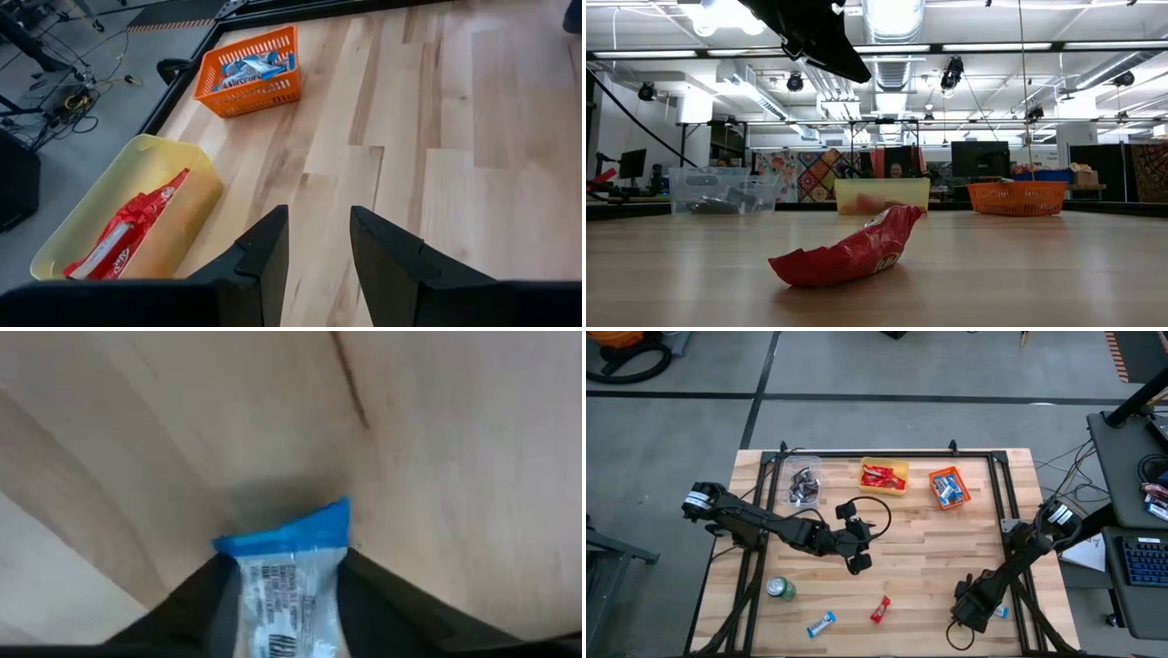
1. how much further back is the blue-and-white wrapped mini bar near (287, 602) compared to the surface at (69, 430)
No need to be exact.
From the viewpoint, the blue-and-white wrapped mini bar near (287, 602) is farther than the surface at (69, 430) by approximately 1in.
2. Pick the nearer of the surface at (357, 597) and the surface at (473, 561).
Of the surface at (357, 597) and the surface at (473, 561), the one in front from the camera's view is the surface at (357, 597).
3. How far does the camera sit from the surface at (154, 455)? No need to be exact.
From the viewpoint of this photo, the surface at (154, 455) is 3in away.
4. What depth would a depth sensor at the camera report for the surface at (47, 423)? No need to be exact.
The camera depth at the surface at (47, 423) is 3in.
